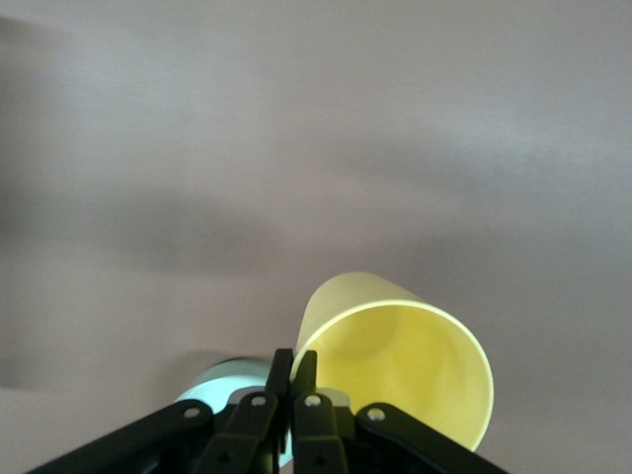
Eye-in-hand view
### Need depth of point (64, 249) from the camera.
~32.9 cm.

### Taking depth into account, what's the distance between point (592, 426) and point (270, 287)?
~38.3 cm.

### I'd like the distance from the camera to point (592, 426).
~41.4 cm.

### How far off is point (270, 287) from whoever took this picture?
~34.9 cm.

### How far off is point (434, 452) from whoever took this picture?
~9.4 cm.

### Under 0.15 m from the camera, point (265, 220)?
No.

